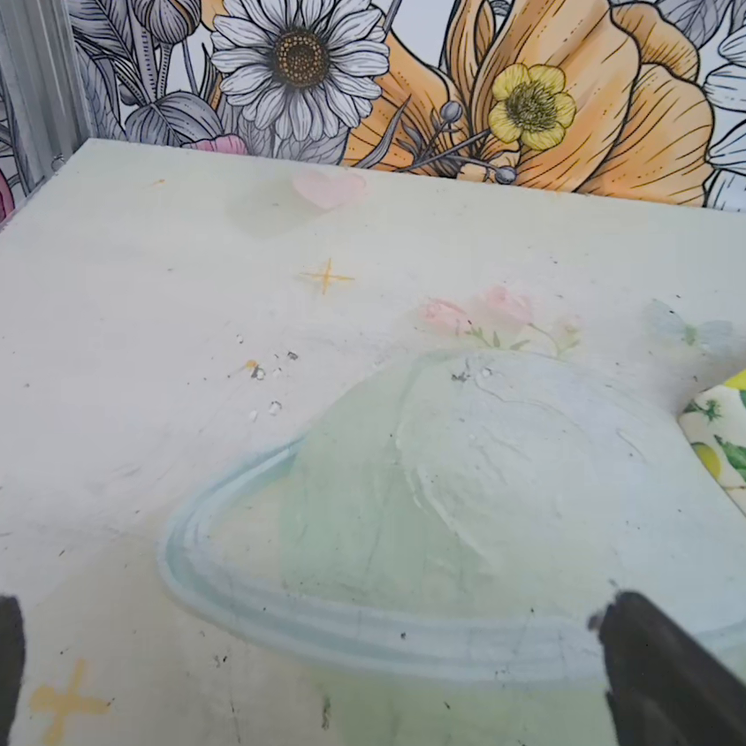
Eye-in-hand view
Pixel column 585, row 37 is 3.4 inches above the tabletop.
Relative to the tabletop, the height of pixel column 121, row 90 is 0.8 inches.
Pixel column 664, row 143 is 1.0 inches above the tabletop.
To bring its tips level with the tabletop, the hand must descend 4.3 inches.
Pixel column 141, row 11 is 3.1 inches above the tabletop.
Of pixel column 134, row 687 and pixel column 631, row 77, pixel column 631, row 77 is higher.
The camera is 8.2 inches above the tabletop.
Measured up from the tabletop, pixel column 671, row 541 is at 0.0 inches.
